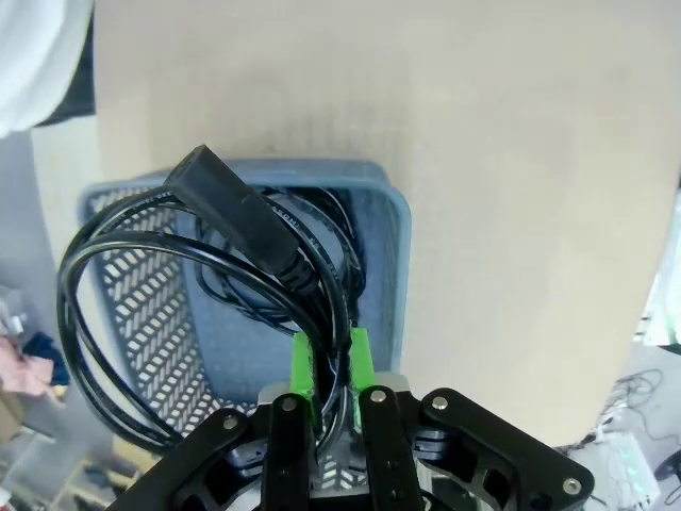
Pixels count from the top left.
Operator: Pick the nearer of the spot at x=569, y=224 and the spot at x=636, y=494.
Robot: the spot at x=569, y=224
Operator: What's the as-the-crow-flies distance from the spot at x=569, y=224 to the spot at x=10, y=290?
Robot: 247.3 centimeters
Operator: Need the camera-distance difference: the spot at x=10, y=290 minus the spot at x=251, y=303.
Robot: 123.1 centimeters
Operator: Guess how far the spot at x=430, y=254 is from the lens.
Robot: 34.5 centimeters
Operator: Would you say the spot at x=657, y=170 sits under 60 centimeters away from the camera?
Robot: yes
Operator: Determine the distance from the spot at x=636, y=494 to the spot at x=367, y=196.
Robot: 190.1 centimeters
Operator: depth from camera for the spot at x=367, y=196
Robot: 32.4 centimeters
